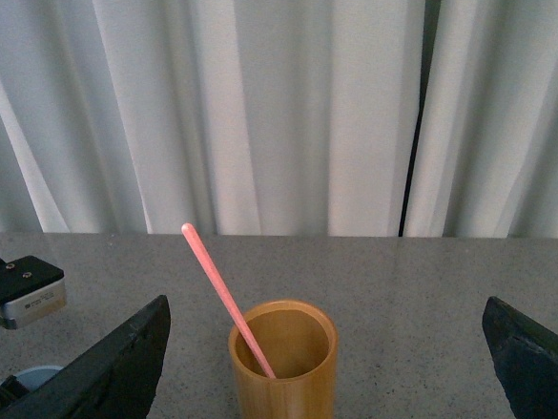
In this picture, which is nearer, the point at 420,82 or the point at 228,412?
the point at 228,412

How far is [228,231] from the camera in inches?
26.02

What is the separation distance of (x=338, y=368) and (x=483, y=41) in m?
0.460

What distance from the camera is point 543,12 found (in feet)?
1.539

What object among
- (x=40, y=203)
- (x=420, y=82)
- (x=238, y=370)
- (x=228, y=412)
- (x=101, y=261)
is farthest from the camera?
(x=40, y=203)

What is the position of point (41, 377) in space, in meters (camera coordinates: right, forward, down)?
(-0.183, 0.291, 0.130)

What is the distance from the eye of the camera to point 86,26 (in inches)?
21.41

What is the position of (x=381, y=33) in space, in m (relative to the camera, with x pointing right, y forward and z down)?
(0.129, 0.481, -0.221)

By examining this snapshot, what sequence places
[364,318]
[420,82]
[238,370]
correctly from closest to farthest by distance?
1. [238,370]
2. [364,318]
3. [420,82]

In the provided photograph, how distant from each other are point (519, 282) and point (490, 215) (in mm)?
130

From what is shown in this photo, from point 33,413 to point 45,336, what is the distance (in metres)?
0.482

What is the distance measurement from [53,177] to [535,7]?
726mm

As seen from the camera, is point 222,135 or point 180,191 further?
point 180,191

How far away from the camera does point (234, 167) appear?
58.7cm

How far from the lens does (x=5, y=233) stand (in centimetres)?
67.9

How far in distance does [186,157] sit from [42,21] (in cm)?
25.9

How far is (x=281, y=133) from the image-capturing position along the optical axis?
566 mm

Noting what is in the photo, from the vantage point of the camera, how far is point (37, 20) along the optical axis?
520 mm

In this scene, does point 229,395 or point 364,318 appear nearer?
point 229,395

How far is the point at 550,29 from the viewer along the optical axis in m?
0.469

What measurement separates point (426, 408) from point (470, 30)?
1.449ft

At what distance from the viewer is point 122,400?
76 millimetres

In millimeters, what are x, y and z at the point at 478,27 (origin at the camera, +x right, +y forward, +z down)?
(249, 471, -227)
